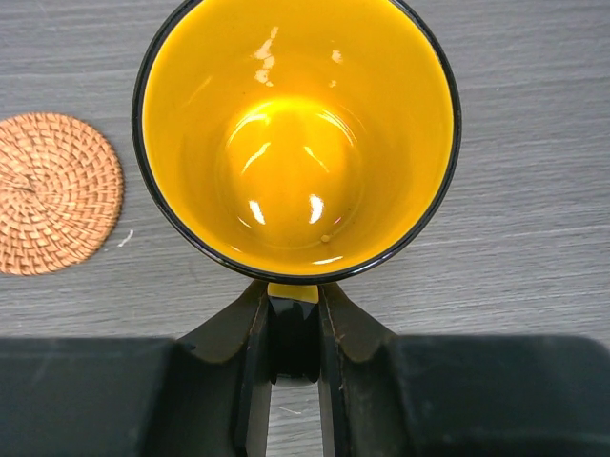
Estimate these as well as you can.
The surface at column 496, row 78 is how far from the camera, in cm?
23.8 cm.
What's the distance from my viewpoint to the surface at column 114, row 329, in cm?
20.8 cm.
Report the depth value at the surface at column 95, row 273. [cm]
21.3 cm.
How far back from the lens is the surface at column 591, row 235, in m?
0.224 m.
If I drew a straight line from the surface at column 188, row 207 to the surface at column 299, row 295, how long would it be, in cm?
4.2 cm.
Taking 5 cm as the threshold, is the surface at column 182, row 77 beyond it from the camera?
Yes.
